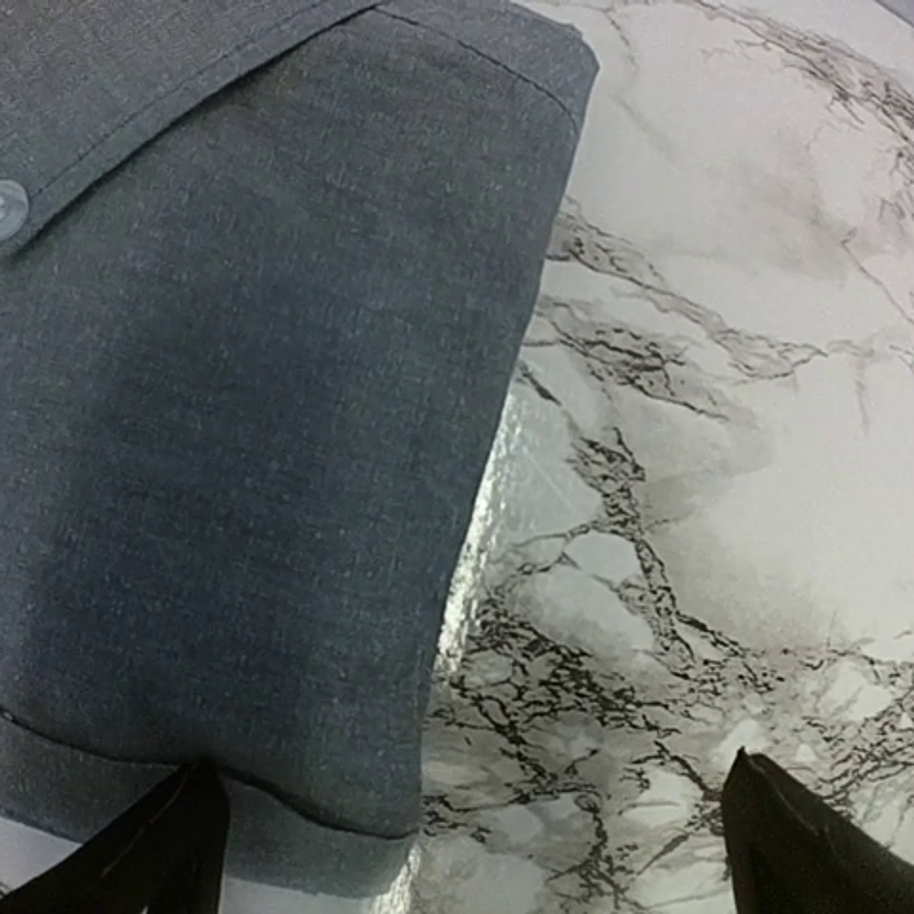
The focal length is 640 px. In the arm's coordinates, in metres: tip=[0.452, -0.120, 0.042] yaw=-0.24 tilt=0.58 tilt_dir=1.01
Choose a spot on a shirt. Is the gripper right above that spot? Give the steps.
Shirt: at (197, 261)
Where the gripper would land: (442, 742)
Gap right in the image ≈ -0.046 m
Gap up in the image ≈ 0.092 m
Image right, in the arm's axes = (cos(yaw), sin(yaw)) = (cos(-0.24), sin(-0.24)) = (0.971, -0.238)
Image up, in the arm's axes = (-sin(yaw), cos(yaw)) = (0.238, 0.971)
Move = gap right · image right + gap up · image up = -0.046 · (0.971, -0.238) + 0.092 · (0.238, 0.971) = (-0.023, 0.100) m
Goal = tip + move = (0.452, -0.120) + (-0.023, 0.100) = (0.429, -0.020) m
Length of the move = √((-0.023)² + 0.100²) = 0.103 m
Lined up (within 0.02 m)? 0.103 ≥ 0.02, so no
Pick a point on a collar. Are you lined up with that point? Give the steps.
Collar: at (48, 90)
Where the gripper would land: (442, 742)
Gap right in the image ≈ -0.080 m
Gap up in the image ≈ 0.127 m
Image right, in the arm's axes = (cos(yaw), sin(yaw)) = (cos(-0.24), sin(-0.24)) = (0.971, -0.238)
Image up, in the arm's axes = (-sin(yaw), cos(yaw)) = (0.238, 0.971)
Move = gap right · image right + gap up · image up = -0.080 · (0.971, -0.238) + 0.127 · (0.238, 0.971) = (-0.047, 0.142) m
Goal = tip + move = (0.452, -0.120) + (-0.047, 0.142) = (0.405, 0.022) m
Length of the move = √((-0.047)² + 0.142²) = 0.150 m
Lined up (within 0.02 m)? 0.150 ≥ 0.02, so no
